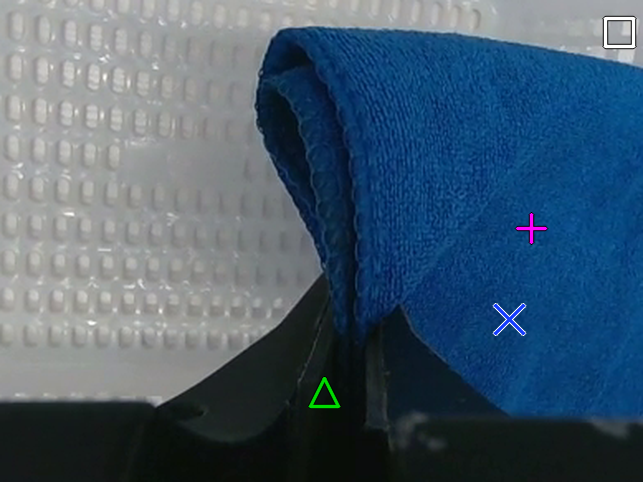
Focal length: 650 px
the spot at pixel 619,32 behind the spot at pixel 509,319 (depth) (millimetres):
69
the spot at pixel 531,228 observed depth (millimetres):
175
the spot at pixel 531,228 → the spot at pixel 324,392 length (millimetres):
106
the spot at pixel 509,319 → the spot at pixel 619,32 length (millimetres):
140
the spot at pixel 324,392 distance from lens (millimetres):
89
